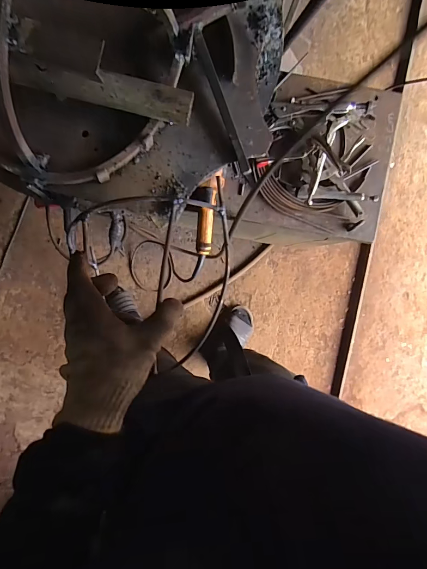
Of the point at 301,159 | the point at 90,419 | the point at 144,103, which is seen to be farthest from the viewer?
the point at 301,159

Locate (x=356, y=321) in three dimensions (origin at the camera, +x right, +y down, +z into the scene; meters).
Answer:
(0.546, 0.143, 1.262)

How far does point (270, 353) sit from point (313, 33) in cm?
120.9

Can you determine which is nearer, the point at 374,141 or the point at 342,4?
the point at 374,141

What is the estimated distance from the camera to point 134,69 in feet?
1.205

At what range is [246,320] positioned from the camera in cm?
121.7

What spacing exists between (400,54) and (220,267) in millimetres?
1049

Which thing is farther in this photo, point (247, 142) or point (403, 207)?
point (403, 207)

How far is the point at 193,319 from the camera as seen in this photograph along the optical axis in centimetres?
123.2

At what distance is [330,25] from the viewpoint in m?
1.241

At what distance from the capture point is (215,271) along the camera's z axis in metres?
1.234

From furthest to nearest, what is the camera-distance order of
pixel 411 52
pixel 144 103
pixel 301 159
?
pixel 411 52 > pixel 301 159 > pixel 144 103

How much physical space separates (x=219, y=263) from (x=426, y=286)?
855 millimetres

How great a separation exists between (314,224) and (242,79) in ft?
1.309

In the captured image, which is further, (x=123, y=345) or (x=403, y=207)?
(x=403, y=207)

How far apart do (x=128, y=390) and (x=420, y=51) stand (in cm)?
165.3

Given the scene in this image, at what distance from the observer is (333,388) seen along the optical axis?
1.262m

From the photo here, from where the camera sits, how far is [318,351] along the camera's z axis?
1.269 metres

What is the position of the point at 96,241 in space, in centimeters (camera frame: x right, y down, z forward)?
(-42.2, -15.4, 118.9)

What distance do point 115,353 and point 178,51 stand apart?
31.6cm

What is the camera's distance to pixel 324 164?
682 mm

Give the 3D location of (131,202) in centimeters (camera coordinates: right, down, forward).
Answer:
(-9.1, -9.1, 36.8)

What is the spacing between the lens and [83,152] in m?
0.365
